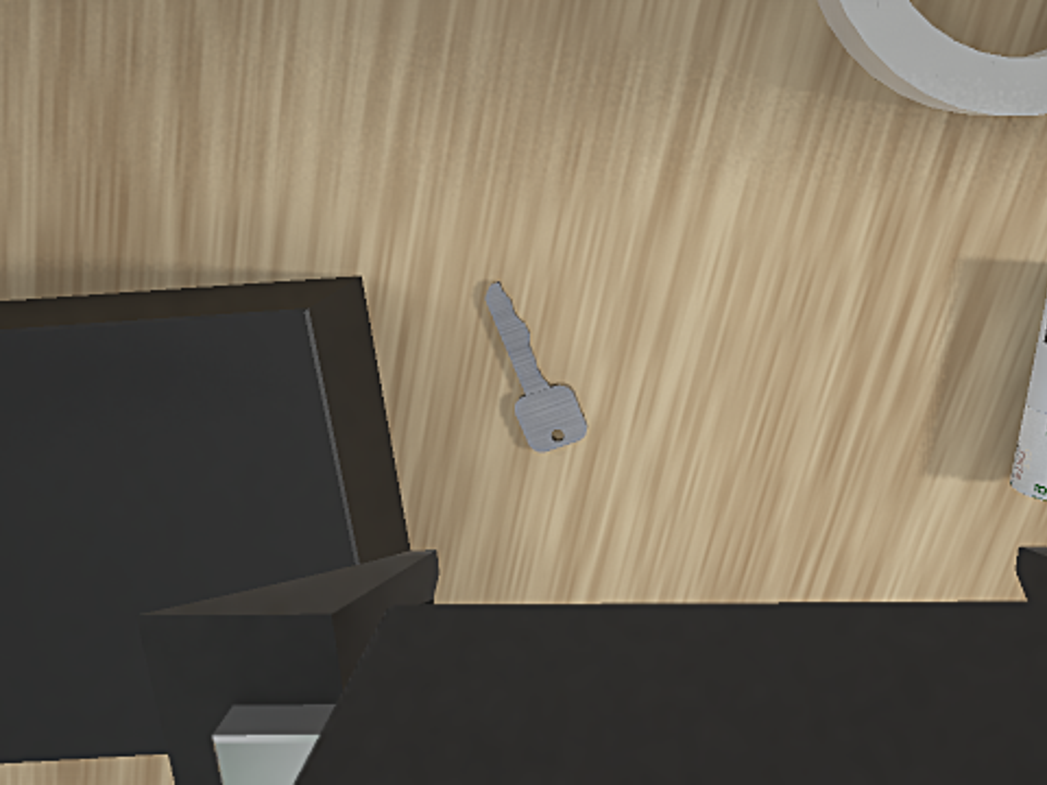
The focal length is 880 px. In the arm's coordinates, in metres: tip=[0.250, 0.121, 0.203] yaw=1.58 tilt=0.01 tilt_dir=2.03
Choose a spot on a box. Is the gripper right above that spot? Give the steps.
Box: pixel (149, 489)
Going straight down, the gripper lands at: (695, 354)
Offset right in the image ≈ -0.140 m
Offset up in the image ≈ -0.022 m
Image right, in the arm's axes = (cos(yaw), sin(yaw)) = (cos(1.58), sin(1.58)) = (-0.009, 1.000)
Image up, in the arm's axes = (-sin(yaw), cos(yaw)) = (-1.000, -0.009)
Move = offset right * image right + offset up * image up = -0.140 * (-0.009, 1.000) + (-0.022) * (-1.000, -0.009) = (0.023, -0.140) m
Goal = tip + move = (0.250, 0.121) + (0.023, -0.140) = (0.273, -0.019) m
Distance to move = sqrt(0.023^2 + (-0.140)^2) = 0.142 m
Lined up (within 0.02 m)? 0.142 >= 0.02, so no
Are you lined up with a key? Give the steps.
Key: pixel (539, 395)
Going straight down, the gripper lands at: (695, 354)
Offset right in the image ≈ -0.045 m
Offset up in the image ≈ -0.011 m
Image right, in the arm's axes = (cos(yaw), sin(yaw)) = (cos(1.58), sin(1.58)) = (-0.009, 1.000)
Image up, in the arm's axes = (-sin(yaw), cos(yaw)) = (-1.000, -0.009)
Move = offset right * image right + offset up * image up = -0.045 * (-0.009, 1.000) + (-0.011) * (-1.000, -0.009) = (0.011, -0.045) m
Goal = tip + move = (0.250, 0.121) + (0.011, -0.045) = (0.261, 0.076) m
Distance to move = sqrt(0.011^2 + (-0.045)^2) = 0.046 m
Lined up (within 0.02 m)? 0.046 >= 0.02, so no
